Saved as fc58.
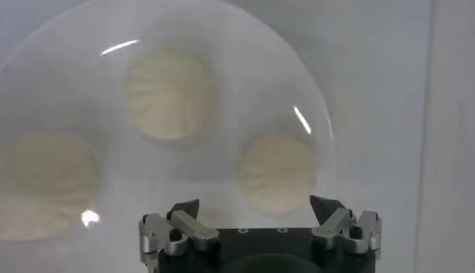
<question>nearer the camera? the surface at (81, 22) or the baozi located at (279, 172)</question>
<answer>The surface at (81, 22) sits closer.</answer>
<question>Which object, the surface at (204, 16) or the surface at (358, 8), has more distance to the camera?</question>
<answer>Farther: the surface at (358, 8)</answer>
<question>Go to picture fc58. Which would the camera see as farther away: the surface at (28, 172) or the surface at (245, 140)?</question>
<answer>I think the surface at (245, 140).</answer>
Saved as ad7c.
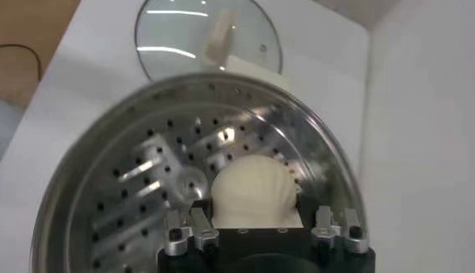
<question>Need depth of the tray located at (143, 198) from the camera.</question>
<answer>Somewhere near 28.8 centimetres.</answer>
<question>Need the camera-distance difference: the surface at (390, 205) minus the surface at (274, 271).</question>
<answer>35.3 centimetres, approximately.</answer>
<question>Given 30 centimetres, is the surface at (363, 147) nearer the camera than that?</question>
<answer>nope</answer>
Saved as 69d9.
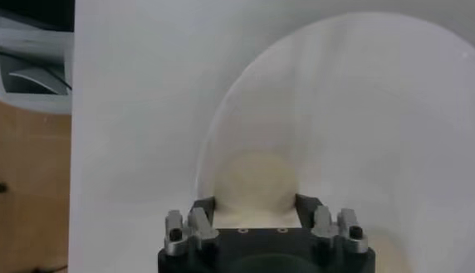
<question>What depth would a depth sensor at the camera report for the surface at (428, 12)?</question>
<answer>I'd estimate 25.8 centimetres.</answer>
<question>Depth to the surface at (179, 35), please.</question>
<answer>Roughly 25.3 centimetres.</answer>
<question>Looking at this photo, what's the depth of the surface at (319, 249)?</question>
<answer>It's roughly 14.7 centimetres from the lens.</answer>
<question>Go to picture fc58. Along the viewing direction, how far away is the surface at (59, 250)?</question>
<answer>That's 23.1 centimetres.</answer>
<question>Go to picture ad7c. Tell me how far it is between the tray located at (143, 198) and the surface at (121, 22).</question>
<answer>35.3 centimetres or so.</answer>
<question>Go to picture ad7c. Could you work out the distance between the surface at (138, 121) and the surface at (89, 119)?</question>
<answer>About 18.4 centimetres.</answer>
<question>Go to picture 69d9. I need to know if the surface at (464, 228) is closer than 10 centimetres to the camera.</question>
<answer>nope</answer>
